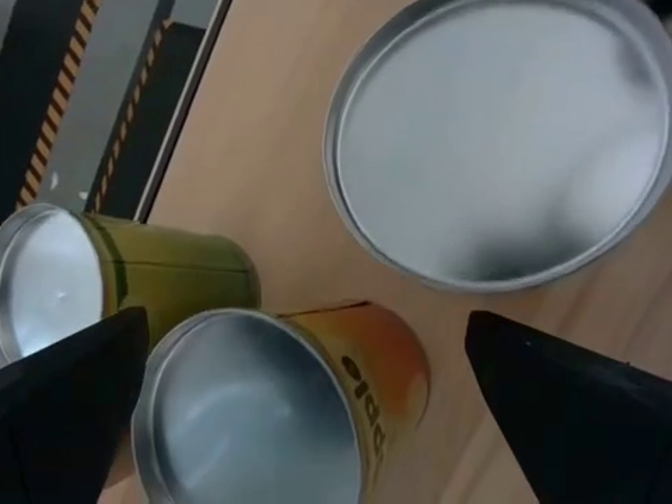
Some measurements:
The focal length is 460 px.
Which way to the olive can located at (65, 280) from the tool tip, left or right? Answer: left
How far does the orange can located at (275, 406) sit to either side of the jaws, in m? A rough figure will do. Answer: 0.01 metres to the left
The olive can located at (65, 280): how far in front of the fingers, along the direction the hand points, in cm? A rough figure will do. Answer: 3 centimetres
